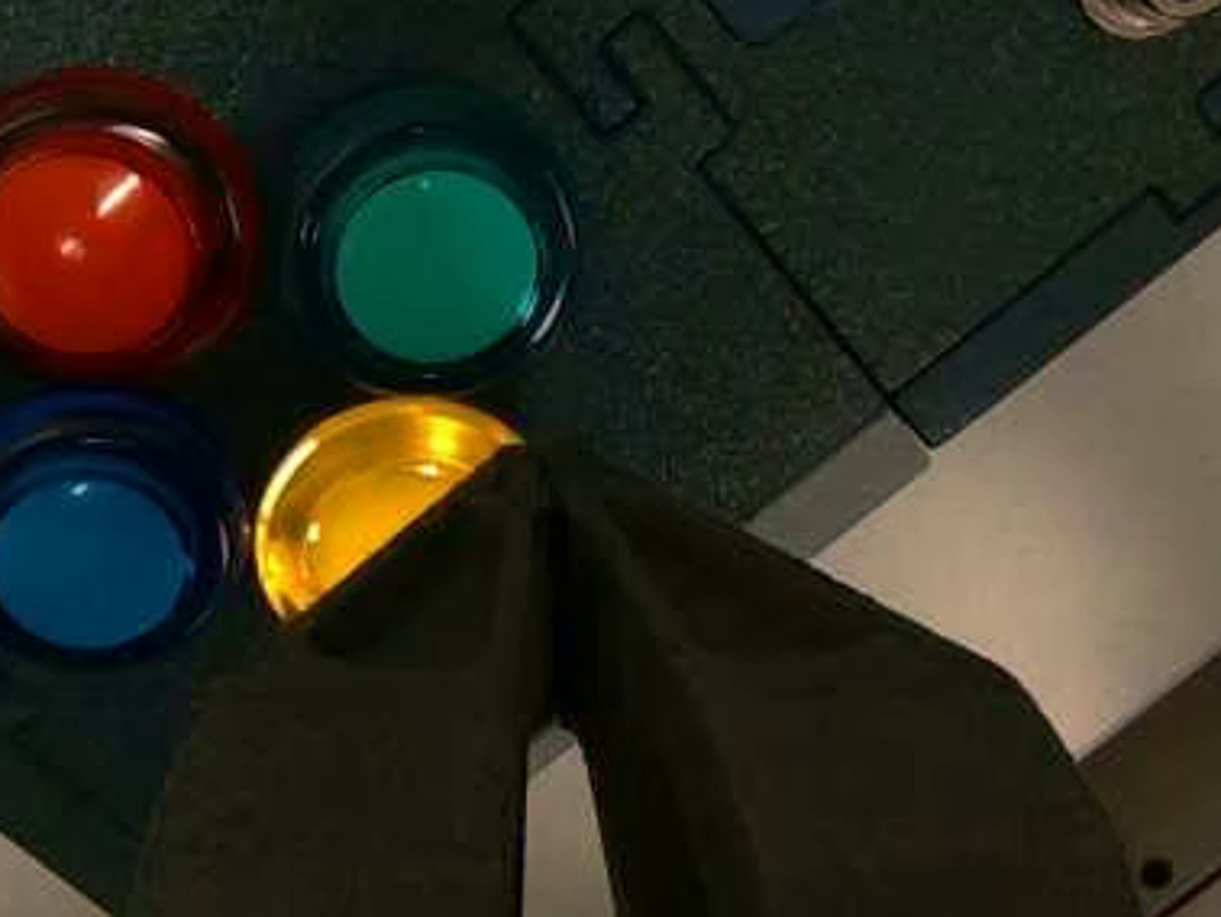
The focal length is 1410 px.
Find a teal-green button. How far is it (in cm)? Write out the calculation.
Pixel: (434, 240)
Edges: (334, 266), (541, 266)
Size in the image = 541 - 334 = 207 px
Real size ≈ 2.0 cm
Depth = focal length × real size / size in the image = 1410 × 2.0 / 207 = 13.6 cm
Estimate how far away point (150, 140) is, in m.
0.134
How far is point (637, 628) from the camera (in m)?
0.098
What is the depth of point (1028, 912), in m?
0.069
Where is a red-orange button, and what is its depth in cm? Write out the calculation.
Pixel: (82, 224)
Edges: (60, 353), (113, 143)
Size in the image = √((113 - 60)² + (353 - 143)²) = 217 px
Real size ≈ 2.1 cm
Depth = focal length × real size / size in the image = 1410 × 2.1 / 217 = 13.6 cm
